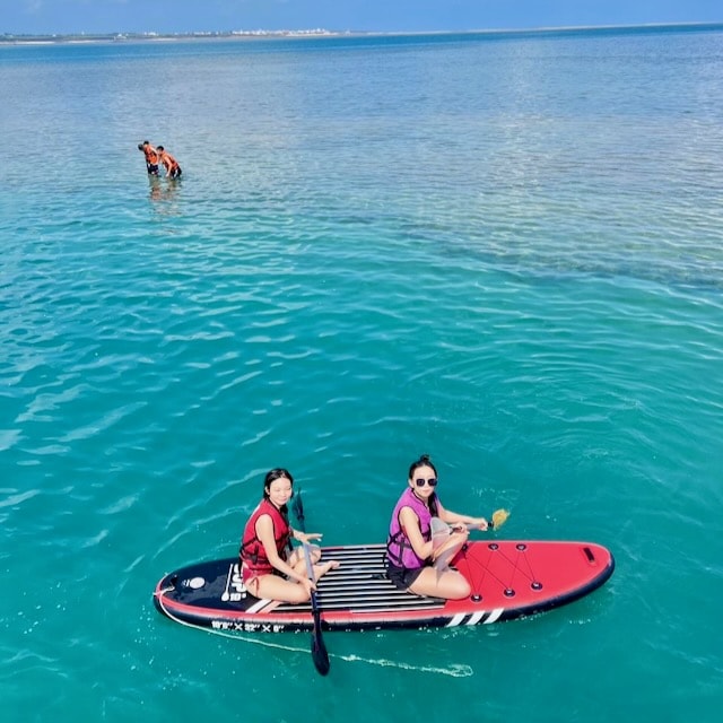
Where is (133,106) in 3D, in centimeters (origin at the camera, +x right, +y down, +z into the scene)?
(-1994, -2231, 6172)

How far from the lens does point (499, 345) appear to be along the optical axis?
15.5 m

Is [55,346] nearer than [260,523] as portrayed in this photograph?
No

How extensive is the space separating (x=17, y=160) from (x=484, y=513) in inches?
1397

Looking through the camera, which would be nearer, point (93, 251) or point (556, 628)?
point (556, 628)

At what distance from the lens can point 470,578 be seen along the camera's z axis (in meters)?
9.16

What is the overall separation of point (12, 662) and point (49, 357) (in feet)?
27.5

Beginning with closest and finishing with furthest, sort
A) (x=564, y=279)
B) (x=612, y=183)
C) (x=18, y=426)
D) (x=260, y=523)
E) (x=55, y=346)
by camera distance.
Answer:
(x=260, y=523) < (x=18, y=426) < (x=55, y=346) < (x=564, y=279) < (x=612, y=183)

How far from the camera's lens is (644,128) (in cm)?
4062

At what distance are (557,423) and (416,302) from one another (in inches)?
248

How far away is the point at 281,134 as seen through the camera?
1699 inches

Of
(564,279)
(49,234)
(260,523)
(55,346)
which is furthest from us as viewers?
(49,234)

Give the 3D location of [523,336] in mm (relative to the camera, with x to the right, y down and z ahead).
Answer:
(3666, -575, 15938)

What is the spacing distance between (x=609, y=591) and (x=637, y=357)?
699 cm

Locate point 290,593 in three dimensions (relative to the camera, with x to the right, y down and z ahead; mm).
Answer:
(-880, 2893, 8781)

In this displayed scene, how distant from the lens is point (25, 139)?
44125 millimetres

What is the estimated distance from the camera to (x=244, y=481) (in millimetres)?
11453

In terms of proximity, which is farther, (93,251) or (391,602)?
(93,251)

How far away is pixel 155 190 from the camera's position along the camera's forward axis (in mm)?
29562

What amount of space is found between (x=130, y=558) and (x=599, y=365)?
9781 mm

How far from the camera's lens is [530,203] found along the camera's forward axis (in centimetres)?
2594

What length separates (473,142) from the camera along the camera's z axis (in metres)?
38.7

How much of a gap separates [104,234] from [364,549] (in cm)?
1826
